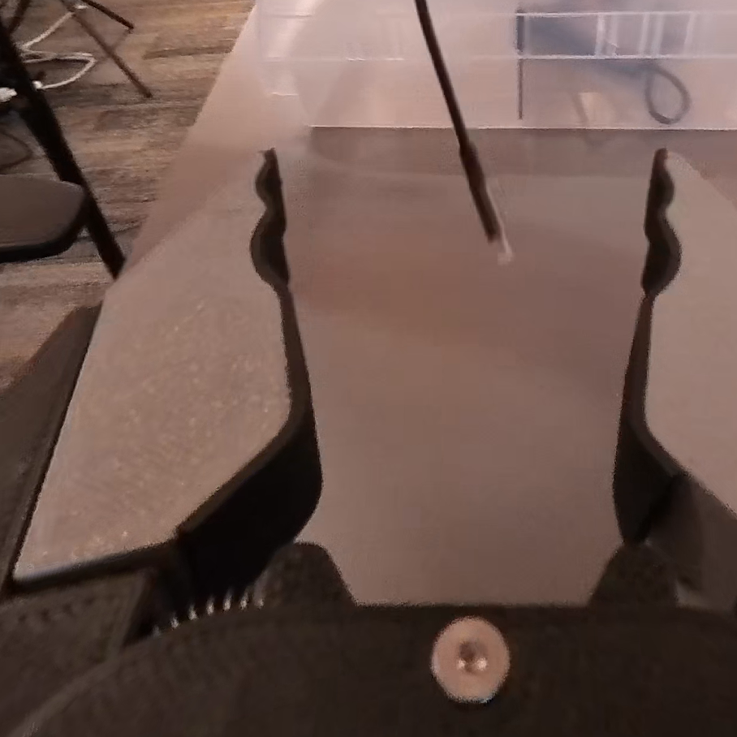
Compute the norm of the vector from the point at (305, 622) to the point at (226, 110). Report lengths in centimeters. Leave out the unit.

42.3

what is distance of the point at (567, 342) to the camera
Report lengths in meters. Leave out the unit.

0.273

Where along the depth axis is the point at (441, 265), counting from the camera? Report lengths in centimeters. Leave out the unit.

31.2

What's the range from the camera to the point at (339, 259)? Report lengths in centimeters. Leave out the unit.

32.5

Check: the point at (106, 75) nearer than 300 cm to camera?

Yes.

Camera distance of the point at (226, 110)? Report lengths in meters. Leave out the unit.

0.425

